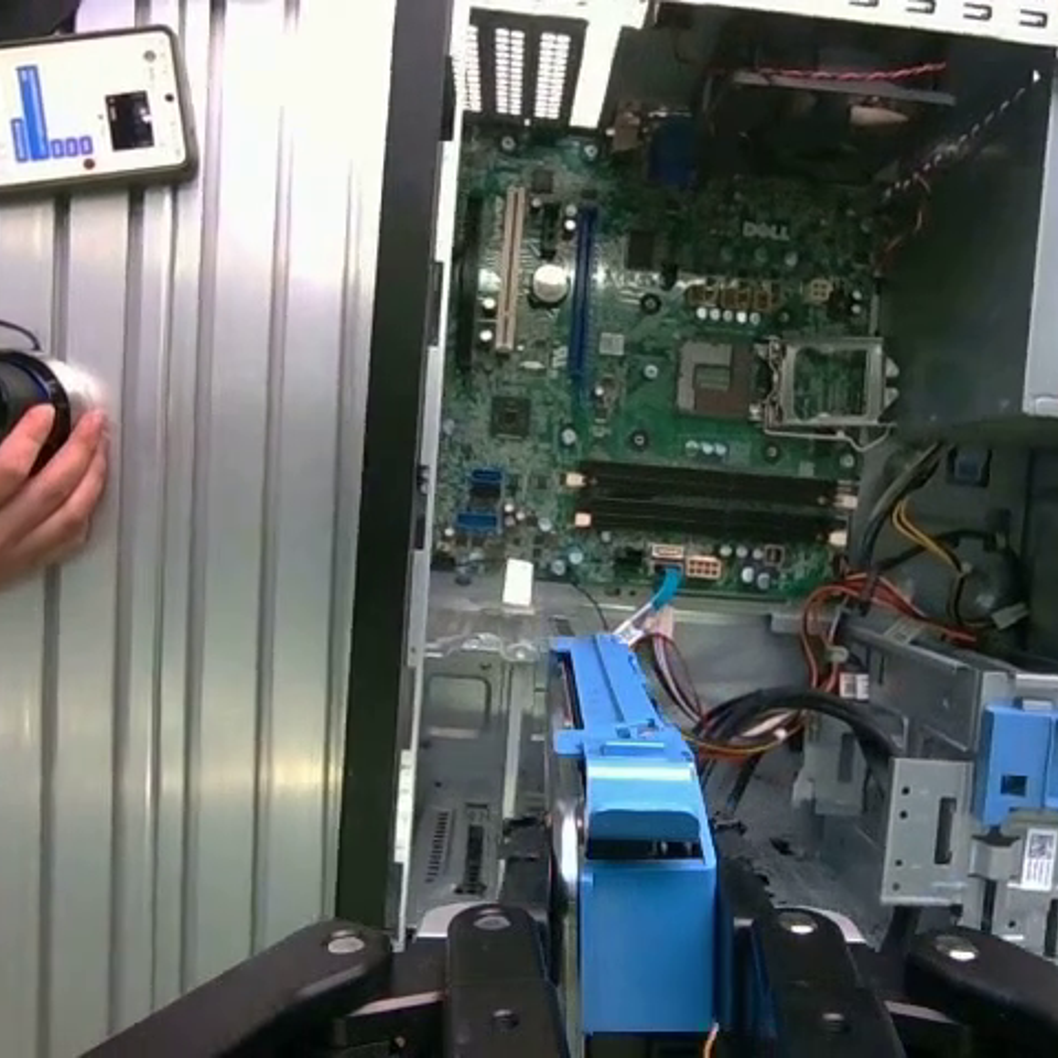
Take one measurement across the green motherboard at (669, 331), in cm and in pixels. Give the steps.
Real span ≈ 22.3 cm
Edge pixels: (650, 584), (682, 177)
Span in the image = √((682 - 650)² + (584 - 177)²) = 408 px
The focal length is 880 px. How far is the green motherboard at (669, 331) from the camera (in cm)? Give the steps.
Depth = focal length × real span / span in the image = 880 × 22.3 / 408 = 48.1 cm
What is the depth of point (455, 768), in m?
0.499
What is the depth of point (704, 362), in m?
0.479
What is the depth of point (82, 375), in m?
0.479
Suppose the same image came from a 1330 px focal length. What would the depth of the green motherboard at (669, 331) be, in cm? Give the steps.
Depth = focal length × real span / span in the image = 1330 × 22.3 / 408 = 72.7 cm
